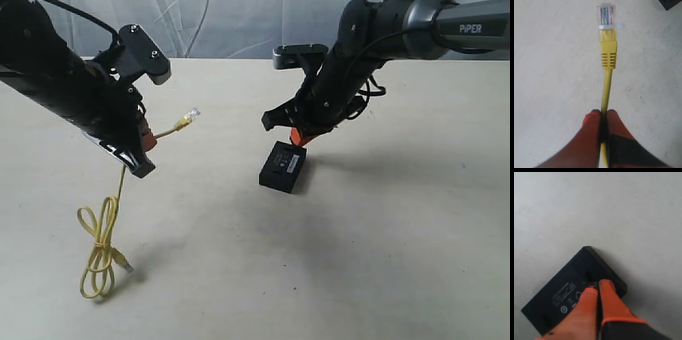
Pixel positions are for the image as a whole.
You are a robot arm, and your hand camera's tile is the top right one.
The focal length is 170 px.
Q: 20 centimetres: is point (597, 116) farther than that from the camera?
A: no
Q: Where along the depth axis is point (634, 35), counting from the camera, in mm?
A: 240 millimetres
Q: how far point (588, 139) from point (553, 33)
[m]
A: 0.227 metres
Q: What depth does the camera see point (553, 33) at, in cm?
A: 27.0 centimetres
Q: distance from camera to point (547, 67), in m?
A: 0.267 metres
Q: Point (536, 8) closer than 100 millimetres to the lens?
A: no
